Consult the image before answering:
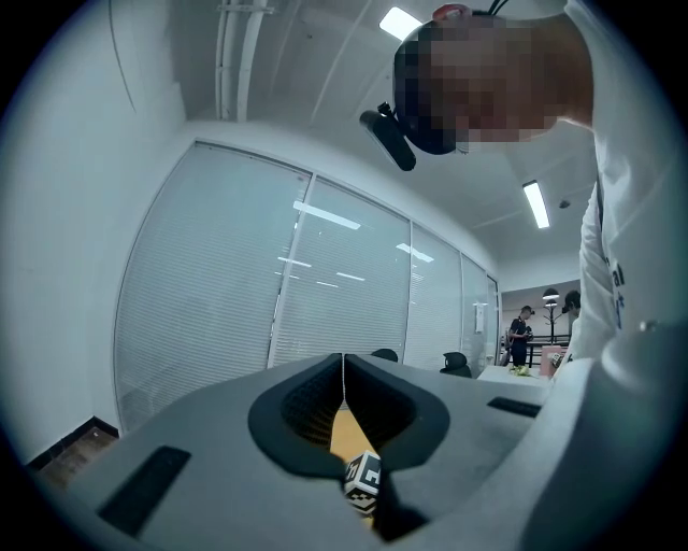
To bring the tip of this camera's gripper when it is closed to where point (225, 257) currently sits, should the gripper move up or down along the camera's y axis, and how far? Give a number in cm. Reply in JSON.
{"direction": "up", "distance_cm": 16.9}

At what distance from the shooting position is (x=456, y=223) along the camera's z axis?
7.446 ft

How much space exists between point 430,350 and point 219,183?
2.415 meters

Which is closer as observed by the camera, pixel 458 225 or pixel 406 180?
pixel 406 180

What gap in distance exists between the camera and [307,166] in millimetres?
1216

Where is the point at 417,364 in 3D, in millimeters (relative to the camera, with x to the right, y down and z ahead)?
(733, 877, 1414)

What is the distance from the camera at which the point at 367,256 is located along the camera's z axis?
1343 millimetres

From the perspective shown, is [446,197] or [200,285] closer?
[200,285]

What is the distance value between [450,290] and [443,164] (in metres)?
1.875

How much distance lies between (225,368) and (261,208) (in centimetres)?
108.3

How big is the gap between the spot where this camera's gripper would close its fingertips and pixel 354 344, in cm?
115.8

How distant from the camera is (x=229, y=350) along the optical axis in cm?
81.2

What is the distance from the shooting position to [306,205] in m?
1.182

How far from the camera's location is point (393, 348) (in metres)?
1.318

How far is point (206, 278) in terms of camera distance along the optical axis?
819mm

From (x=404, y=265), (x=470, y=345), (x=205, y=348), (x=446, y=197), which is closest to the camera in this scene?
(x=205, y=348)

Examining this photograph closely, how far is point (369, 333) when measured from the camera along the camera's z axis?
123.8cm

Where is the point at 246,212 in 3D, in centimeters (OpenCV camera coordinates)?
(-66.8, -43.8, 97.9)

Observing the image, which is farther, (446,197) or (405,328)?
(446,197)

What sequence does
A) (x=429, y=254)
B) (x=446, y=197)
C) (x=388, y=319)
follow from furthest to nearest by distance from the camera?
(x=446, y=197) > (x=429, y=254) > (x=388, y=319)

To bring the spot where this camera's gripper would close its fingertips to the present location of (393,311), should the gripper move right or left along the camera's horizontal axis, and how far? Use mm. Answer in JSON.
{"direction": "right", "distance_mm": 434}

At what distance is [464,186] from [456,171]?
35.9cm

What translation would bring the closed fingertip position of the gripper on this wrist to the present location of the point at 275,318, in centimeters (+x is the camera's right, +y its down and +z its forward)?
(-44.0, 21.3, 85.9)

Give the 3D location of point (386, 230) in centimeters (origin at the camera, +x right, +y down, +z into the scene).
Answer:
(40.9, -43.5, 149.6)

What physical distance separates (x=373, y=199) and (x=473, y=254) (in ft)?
7.306

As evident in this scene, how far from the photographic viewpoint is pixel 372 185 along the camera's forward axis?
1.562m

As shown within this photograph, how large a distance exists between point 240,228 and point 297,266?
18.27 inches
